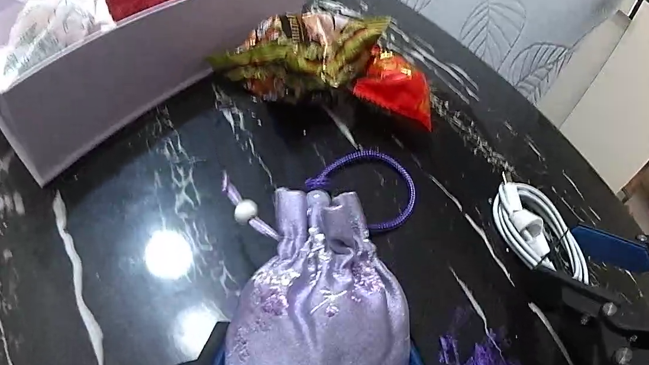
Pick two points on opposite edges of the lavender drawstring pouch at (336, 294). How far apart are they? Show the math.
Physical size ≈ 4.6 cm
Opposite edges: (240, 294), (403, 294)
Size in the image = 403 - 240 = 163 px
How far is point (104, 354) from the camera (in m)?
0.113
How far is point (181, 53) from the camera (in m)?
0.177
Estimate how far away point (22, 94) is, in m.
0.108
